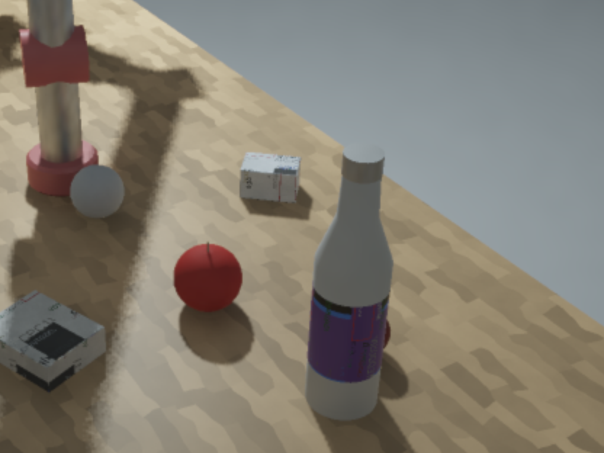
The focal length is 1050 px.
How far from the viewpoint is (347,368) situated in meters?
0.833

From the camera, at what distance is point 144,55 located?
145.5 cm

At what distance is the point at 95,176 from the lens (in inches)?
41.88

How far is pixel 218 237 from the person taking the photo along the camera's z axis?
1079 mm

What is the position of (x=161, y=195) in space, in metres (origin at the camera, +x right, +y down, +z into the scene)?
(-0.153, -0.034, 1.143)

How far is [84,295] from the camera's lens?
38.67 inches

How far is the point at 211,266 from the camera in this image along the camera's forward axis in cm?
93.9

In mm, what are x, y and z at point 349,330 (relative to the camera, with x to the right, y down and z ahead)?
(35, 79, 813)

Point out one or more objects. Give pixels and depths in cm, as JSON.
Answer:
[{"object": "bottle", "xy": [350, 294], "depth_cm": 79.5}, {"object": "box", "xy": [269, 177], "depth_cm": 112.9}, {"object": "ball", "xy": [96, 190], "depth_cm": 106.0}]

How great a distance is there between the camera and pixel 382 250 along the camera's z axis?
793mm

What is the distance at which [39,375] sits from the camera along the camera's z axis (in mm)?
862
